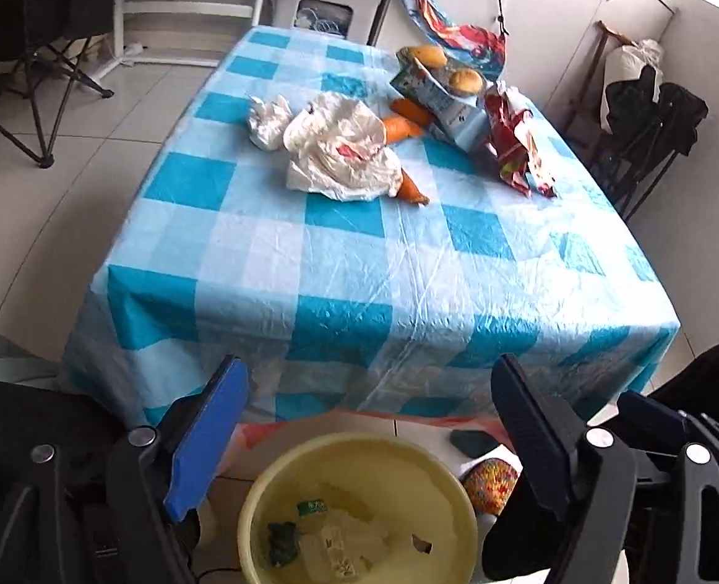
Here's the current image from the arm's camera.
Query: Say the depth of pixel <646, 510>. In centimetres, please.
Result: 10.0 cm
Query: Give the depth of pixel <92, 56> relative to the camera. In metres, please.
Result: 1.061 m
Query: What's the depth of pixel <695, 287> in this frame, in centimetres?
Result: 103.6 cm
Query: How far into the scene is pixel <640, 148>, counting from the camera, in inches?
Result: 38.3 in
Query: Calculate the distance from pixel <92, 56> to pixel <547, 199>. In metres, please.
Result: 1.720 m
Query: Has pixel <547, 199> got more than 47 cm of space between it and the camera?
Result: No
